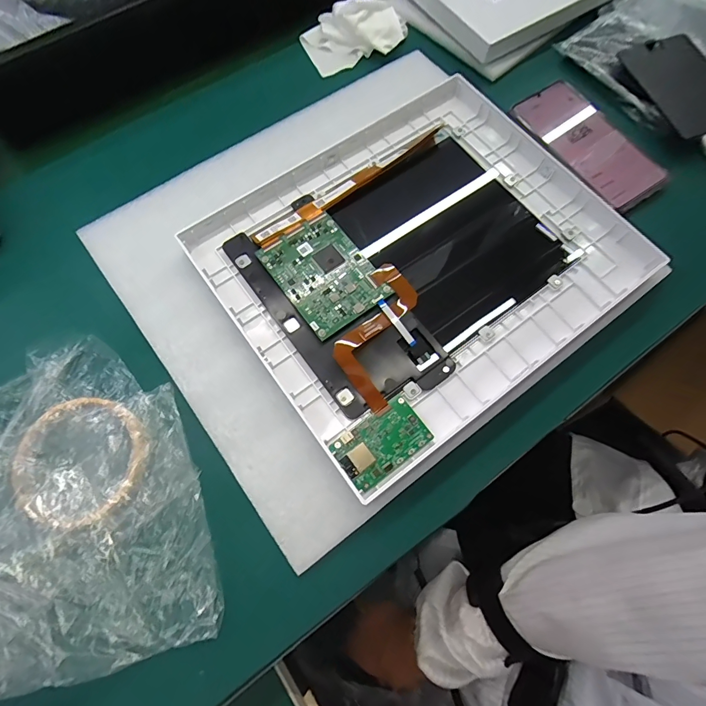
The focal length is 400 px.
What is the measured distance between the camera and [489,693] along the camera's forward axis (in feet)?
1.208

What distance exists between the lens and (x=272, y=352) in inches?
12.05

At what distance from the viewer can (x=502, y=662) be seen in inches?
12.68

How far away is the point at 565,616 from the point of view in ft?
0.900

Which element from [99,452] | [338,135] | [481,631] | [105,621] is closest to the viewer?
[105,621]

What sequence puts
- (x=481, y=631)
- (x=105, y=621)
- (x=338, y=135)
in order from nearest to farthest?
(x=105, y=621) → (x=481, y=631) → (x=338, y=135)

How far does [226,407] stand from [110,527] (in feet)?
0.341

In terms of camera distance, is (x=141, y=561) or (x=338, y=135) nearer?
(x=141, y=561)

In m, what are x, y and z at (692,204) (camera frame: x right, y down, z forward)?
(0.310, -0.135, 0.363)

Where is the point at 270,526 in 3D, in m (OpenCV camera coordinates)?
(-0.056, 0.117, 0.270)

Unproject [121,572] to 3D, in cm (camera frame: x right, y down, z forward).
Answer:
(-14.6, 13.8, 25.1)

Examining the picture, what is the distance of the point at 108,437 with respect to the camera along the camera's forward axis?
281 mm

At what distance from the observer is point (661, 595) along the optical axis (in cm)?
23.7

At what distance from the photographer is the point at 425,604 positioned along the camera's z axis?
13.90 inches

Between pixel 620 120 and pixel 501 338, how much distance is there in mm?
274

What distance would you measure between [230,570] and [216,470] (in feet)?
0.212

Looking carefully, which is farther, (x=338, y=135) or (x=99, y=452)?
(x=338, y=135)

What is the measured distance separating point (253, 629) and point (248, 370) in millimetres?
171

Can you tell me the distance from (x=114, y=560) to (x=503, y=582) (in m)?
0.294

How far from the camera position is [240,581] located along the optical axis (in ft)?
0.853

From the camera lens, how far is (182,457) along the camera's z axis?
0.280 meters

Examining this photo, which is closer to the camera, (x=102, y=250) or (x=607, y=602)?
(x=607, y=602)

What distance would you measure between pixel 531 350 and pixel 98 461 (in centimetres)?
32.4
